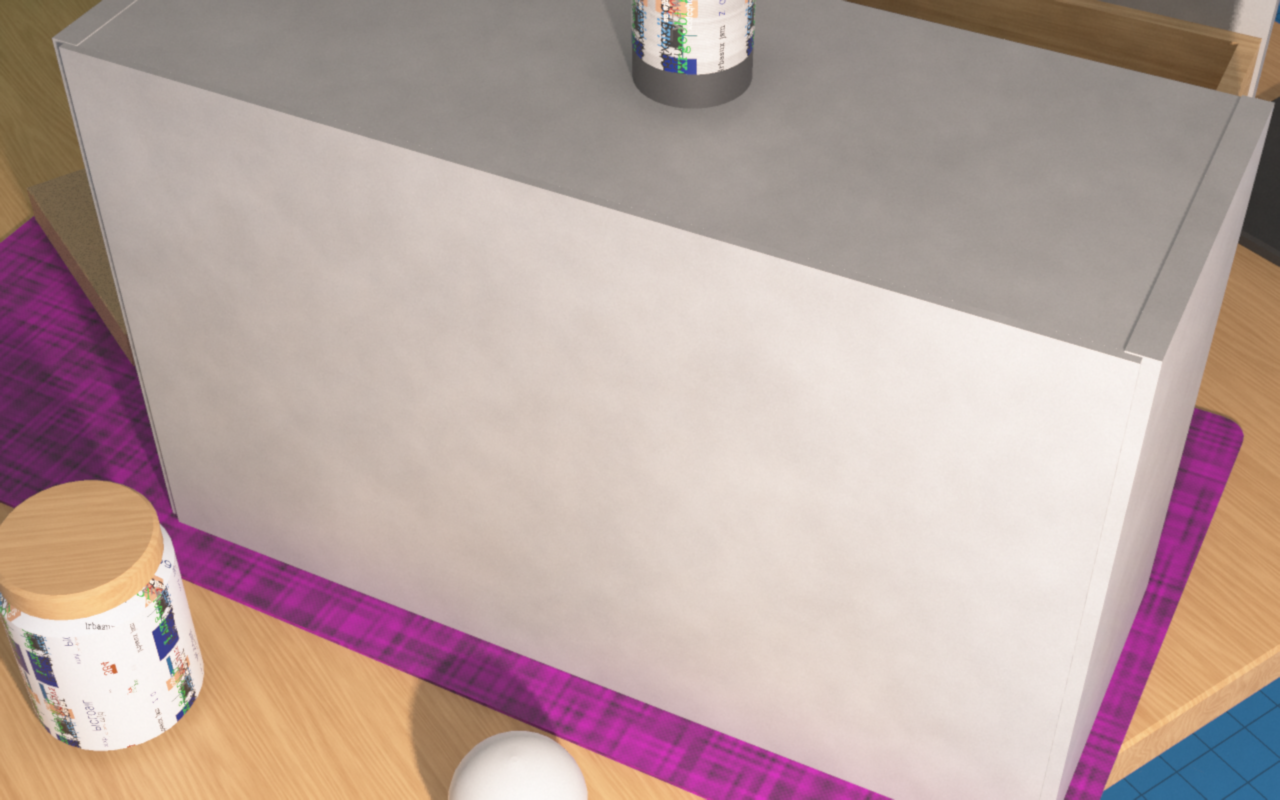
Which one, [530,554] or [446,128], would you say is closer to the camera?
[446,128]

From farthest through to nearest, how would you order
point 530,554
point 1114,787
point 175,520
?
point 1114,787, point 175,520, point 530,554

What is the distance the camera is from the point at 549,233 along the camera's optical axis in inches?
26.42

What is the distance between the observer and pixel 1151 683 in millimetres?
836

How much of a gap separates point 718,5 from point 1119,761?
0.380 m

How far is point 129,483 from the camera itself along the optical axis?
93.1 centimetres

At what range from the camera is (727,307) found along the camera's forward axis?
2.146ft

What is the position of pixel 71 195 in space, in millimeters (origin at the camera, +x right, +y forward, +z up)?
(-325, 1069, 117)

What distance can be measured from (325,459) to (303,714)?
0.373ft

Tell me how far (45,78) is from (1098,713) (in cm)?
78.1

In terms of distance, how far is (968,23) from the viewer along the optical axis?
843 mm

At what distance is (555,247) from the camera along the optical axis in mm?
674

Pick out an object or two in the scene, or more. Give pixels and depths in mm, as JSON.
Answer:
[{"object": "jar", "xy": [98, 615], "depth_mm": 758}]

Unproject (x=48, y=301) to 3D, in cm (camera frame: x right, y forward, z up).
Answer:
(-32.8, 103.6, 5.5)

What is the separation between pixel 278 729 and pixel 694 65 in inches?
13.79

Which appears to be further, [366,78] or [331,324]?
[331,324]

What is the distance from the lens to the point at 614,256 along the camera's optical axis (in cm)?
66.3

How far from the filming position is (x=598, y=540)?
0.770 meters
